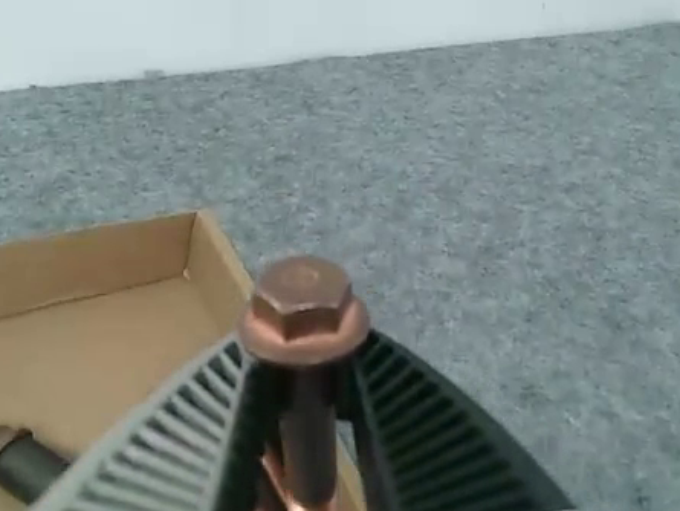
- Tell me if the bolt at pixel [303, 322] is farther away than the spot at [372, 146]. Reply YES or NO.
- NO
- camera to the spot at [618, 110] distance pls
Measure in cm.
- 48.4 centimetres
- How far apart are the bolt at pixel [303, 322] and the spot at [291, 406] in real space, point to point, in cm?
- 1.8 centimetres
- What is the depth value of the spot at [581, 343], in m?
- 0.322 metres
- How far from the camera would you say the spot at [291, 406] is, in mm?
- 113 millimetres
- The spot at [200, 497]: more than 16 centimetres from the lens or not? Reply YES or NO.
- NO
